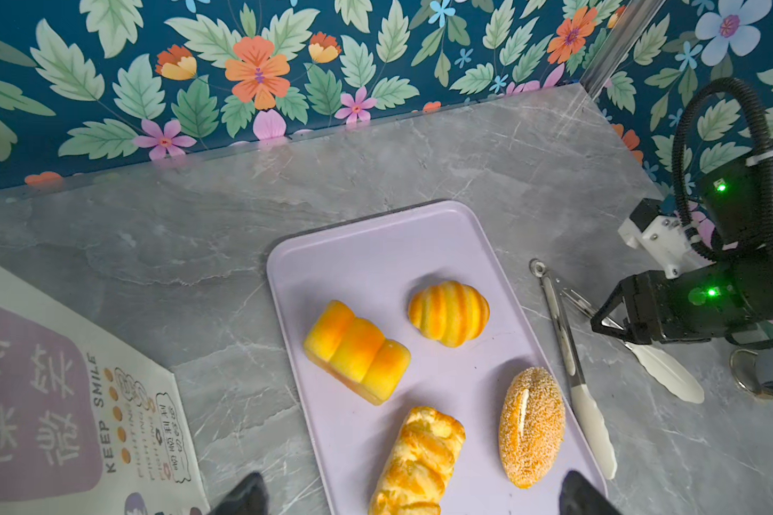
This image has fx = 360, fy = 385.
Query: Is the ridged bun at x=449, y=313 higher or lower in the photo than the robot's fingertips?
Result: higher
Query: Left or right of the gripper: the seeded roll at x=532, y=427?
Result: right
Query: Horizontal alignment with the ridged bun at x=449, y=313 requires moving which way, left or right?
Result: right
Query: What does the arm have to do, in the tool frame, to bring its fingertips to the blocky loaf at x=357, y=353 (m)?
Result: left: 0.06 metres, then down: 0.10 metres, then forward: 0.19 metres
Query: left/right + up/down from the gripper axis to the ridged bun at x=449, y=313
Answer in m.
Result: right: 0.03 metres, then down: 0.11 metres
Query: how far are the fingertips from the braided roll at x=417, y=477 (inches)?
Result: 9 inches
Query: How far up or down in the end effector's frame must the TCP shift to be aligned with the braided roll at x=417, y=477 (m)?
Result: down: 0.19 metres
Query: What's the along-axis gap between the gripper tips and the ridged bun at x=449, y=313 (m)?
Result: 0.27 metres
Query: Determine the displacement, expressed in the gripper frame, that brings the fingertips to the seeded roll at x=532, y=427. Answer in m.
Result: right: 0.11 metres, then down: 0.18 metres, then forward: 0.19 metres
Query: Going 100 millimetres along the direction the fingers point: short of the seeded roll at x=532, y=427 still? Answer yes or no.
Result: yes
